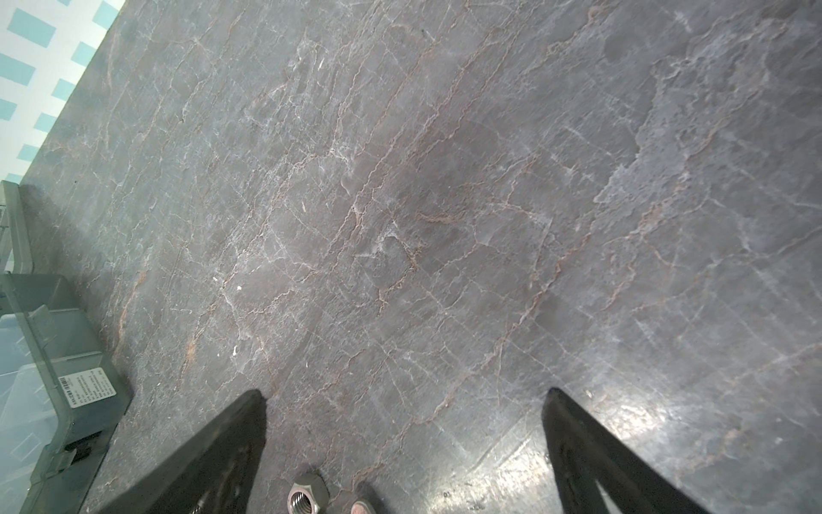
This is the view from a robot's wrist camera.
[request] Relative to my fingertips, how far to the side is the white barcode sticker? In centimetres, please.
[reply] Left by 28.4 cm.
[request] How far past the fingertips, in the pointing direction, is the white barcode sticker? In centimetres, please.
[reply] Approx. 12.1 cm.
